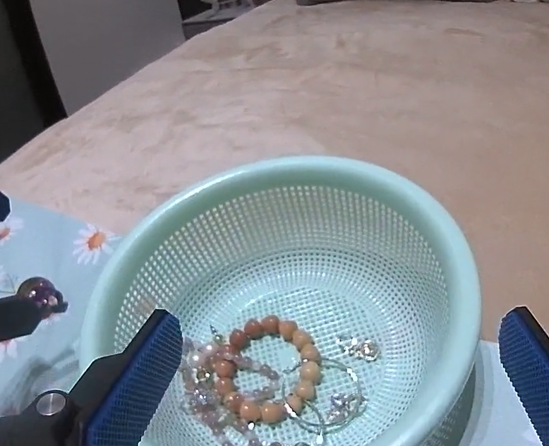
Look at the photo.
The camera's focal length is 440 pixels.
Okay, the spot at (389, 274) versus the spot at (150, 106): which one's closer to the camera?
the spot at (389, 274)
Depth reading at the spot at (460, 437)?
19.5 centimetres
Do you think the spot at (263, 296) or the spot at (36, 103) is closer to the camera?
the spot at (263, 296)
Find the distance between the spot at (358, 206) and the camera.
26.6 centimetres
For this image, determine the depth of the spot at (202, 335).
28.5 centimetres
